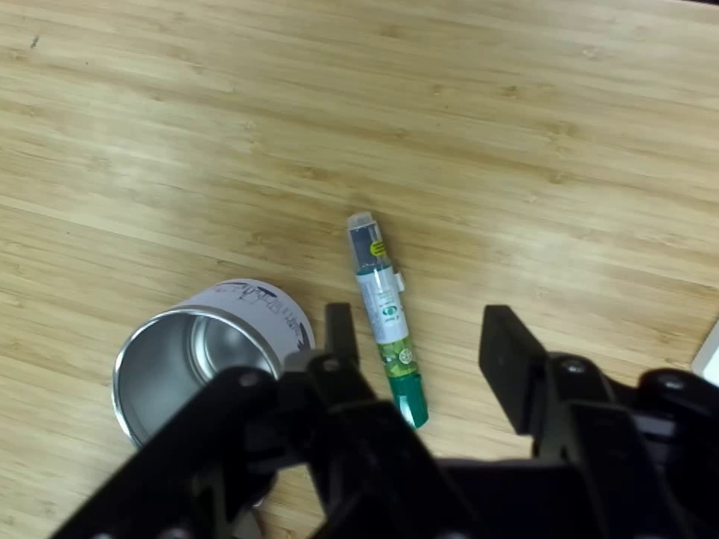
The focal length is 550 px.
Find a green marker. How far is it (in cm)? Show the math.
Location: (380, 281)
Edges: (359, 213), (422, 423)
Size in the image = √((422 - 359)² + (423 - 213)²) = 219 px
Real size ≈ 12.8 cm
Depth = focal length · real size / size in the image = 550 · 12.8 / 219 = 32.1 cm
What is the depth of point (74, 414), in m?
0.379
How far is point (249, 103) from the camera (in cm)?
32.6
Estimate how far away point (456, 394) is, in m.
0.330
